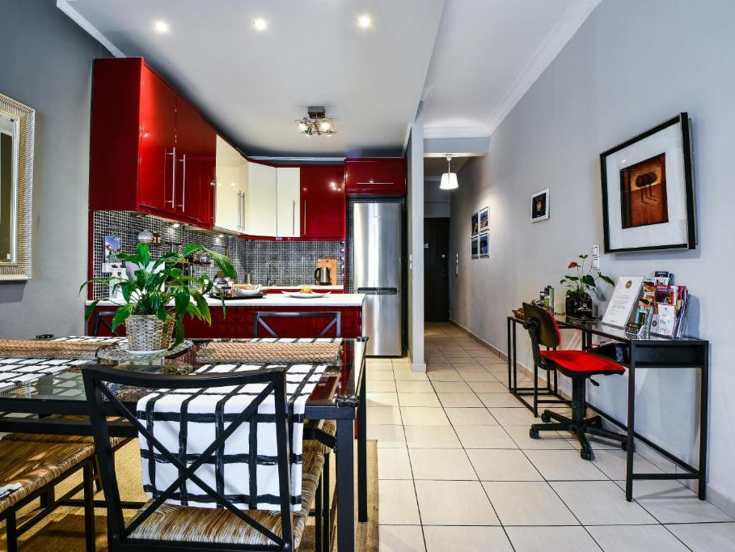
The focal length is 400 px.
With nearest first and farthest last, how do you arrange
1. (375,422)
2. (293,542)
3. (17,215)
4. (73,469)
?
(293,542) → (73,469) → (17,215) → (375,422)

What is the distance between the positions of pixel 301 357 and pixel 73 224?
1.97 meters

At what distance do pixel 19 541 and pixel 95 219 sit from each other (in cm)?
181

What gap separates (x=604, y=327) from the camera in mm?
2254

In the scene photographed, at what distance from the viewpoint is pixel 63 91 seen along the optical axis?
2.33 meters

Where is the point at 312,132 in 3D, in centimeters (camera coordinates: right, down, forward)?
(-56, -148, 410)

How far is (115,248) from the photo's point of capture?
279cm

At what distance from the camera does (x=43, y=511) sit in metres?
1.28

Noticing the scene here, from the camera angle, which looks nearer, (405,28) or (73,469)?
(73,469)

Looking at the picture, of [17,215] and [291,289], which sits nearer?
[17,215]

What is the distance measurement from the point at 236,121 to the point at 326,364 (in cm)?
345

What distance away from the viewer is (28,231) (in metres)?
2.08

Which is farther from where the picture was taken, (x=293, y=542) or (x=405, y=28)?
(x=405, y=28)

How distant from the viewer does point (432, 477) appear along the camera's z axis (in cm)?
206

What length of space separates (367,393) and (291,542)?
2.59m

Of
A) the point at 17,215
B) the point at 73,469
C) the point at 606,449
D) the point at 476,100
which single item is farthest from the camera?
the point at 476,100

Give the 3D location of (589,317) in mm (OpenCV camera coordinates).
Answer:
(1477, 277, 2669)

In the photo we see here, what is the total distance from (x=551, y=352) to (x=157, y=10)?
10.4 ft

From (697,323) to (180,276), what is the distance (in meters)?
2.30

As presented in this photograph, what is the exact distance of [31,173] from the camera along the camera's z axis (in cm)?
209

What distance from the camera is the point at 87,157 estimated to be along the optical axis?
8.31 ft

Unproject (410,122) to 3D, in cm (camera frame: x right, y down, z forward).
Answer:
(44, -156, 406)

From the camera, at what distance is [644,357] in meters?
1.80
